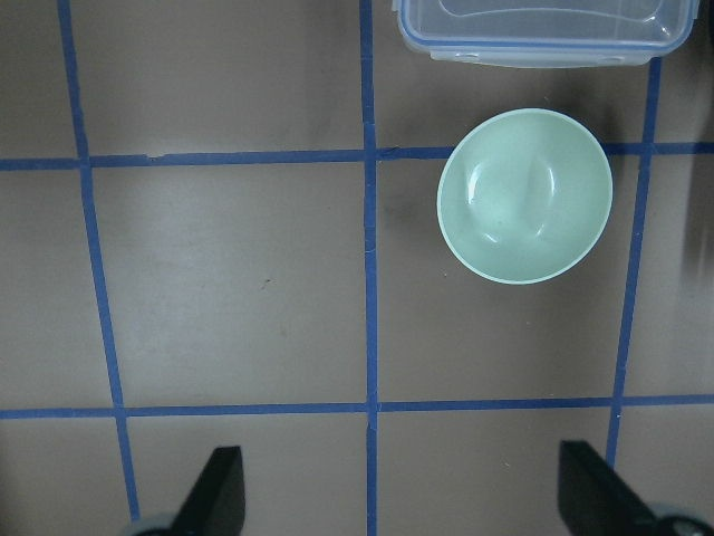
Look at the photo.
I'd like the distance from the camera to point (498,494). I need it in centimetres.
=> 53.1 centimetres.
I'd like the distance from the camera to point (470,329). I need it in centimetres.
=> 48.7 centimetres.
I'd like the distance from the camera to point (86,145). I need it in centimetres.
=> 44.2 centimetres.
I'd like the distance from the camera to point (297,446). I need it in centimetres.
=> 51.6 centimetres.
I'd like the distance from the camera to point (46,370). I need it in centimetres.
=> 49.4 centimetres.
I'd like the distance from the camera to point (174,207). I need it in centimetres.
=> 45.6 centimetres.
